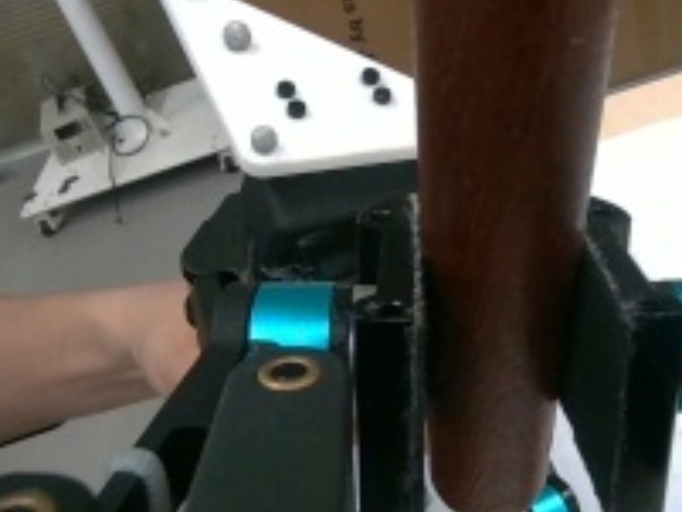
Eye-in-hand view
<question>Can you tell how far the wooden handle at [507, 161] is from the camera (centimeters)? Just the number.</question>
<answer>7.7</answer>
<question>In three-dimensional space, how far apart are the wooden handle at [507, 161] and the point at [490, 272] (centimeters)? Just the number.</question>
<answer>1.4</answer>
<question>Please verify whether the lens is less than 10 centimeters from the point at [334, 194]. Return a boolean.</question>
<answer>false</answer>
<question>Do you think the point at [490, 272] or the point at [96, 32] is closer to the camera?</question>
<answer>point at [490, 272]</answer>
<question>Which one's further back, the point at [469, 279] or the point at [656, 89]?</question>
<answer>point at [656, 89]</answer>
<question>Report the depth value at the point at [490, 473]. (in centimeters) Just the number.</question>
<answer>10.7</answer>
